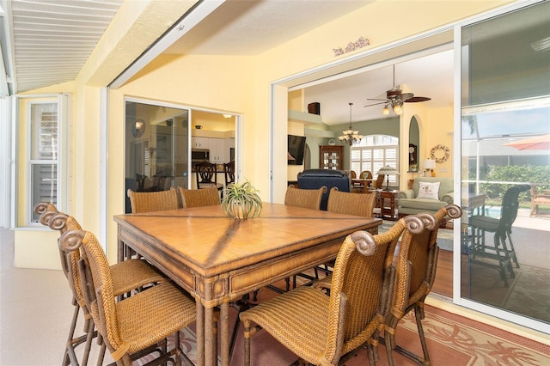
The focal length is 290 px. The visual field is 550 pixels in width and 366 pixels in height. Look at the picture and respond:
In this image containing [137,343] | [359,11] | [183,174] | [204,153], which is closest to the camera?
[137,343]

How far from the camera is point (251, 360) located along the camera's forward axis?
1761 millimetres

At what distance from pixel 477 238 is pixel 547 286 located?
1.66 ft

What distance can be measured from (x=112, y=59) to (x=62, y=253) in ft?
5.33

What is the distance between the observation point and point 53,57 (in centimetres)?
267

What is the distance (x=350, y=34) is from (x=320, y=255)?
2.60m

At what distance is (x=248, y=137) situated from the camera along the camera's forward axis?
4.50 m

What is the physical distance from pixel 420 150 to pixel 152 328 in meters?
9.39

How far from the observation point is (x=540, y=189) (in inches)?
80.2

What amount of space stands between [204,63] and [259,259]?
3.53m

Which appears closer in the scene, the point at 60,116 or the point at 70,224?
the point at 70,224

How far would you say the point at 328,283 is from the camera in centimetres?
153

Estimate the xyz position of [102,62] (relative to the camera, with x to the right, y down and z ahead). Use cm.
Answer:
(-144, -101, 239)

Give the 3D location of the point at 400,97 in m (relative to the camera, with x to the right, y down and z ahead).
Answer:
(2.56, -1.75, 5.87)

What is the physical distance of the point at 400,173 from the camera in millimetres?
7832

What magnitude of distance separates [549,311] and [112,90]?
4416 millimetres

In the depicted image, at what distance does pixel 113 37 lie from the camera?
211 centimetres

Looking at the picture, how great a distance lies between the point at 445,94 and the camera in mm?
7332

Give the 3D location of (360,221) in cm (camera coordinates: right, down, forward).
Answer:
(60, 27, 200)

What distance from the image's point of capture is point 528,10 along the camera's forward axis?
6.77 ft

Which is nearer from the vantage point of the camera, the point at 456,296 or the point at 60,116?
the point at 456,296

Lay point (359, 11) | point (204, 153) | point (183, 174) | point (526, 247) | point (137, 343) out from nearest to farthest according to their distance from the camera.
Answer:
point (137, 343) → point (526, 247) → point (359, 11) → point (183, 174) → point (204, 153)

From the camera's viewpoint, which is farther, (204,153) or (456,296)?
(204,153)
